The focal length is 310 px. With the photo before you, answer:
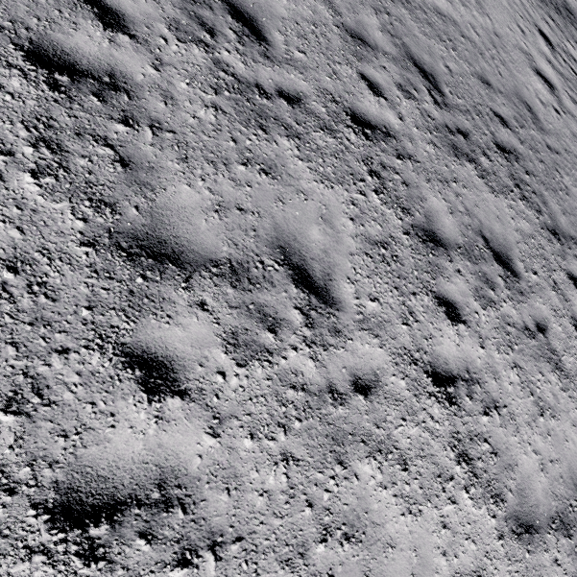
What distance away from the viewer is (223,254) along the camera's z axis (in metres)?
3.31

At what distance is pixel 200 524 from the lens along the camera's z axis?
8.48 feet

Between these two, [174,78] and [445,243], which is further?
[445,243]

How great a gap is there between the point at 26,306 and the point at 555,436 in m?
7.09

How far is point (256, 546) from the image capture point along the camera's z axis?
2.73 m

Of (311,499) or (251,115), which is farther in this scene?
(251,115)

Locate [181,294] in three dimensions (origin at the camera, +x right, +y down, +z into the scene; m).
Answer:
(-1.05, 0.05, 3.01)

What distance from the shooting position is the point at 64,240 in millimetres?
2672

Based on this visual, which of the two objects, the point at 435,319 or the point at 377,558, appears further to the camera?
the point at 435,319

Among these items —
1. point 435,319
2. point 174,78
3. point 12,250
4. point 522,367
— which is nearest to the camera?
point 12,250

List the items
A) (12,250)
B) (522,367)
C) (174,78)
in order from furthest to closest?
(522,367)
(174,78)
(12,250)

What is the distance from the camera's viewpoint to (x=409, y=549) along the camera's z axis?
3.36 metres

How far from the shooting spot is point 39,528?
84.9 inches

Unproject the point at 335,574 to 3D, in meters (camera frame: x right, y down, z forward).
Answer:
(0.44, 2.73, 2.97)

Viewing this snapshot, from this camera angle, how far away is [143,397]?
263 cm

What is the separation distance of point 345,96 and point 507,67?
7108 millimetres

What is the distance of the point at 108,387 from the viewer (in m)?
2.54

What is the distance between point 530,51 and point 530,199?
7168 mm

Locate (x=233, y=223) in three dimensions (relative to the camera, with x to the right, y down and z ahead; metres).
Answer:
(-0.63, -0.74, 3.47)

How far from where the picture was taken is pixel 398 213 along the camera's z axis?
15.6ft

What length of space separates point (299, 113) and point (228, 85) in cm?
105

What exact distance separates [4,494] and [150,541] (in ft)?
3.57

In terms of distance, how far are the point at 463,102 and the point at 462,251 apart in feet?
13.2
